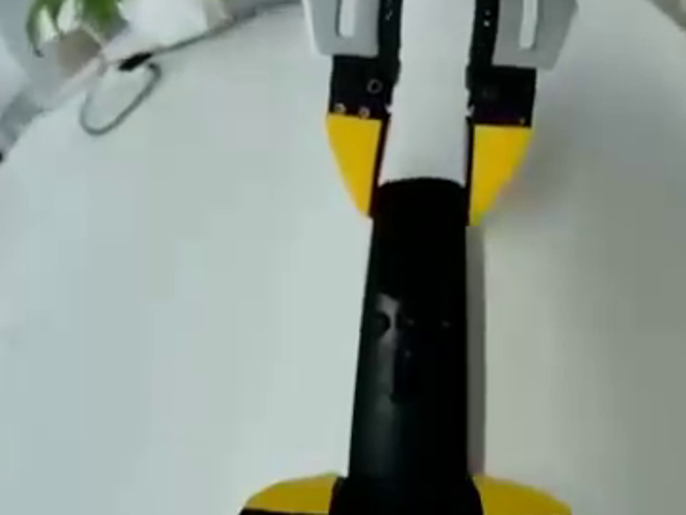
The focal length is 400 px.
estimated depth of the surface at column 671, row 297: 12 centimetres
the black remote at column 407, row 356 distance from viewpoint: 12 centimetres
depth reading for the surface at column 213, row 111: 32 centimetres
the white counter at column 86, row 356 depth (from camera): 21 centimetres
